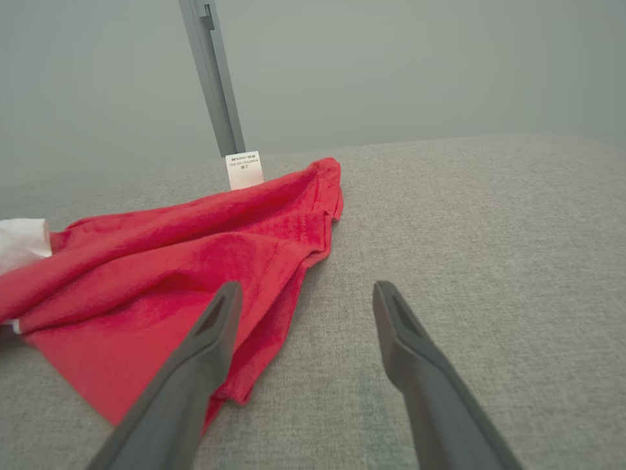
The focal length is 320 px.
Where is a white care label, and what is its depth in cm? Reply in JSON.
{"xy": [244, 170], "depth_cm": 23.2}
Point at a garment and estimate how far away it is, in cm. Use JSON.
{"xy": [102, 304], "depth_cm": 15.1}
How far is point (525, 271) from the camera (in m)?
0.16
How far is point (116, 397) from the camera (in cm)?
12.4
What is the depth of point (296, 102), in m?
0.58
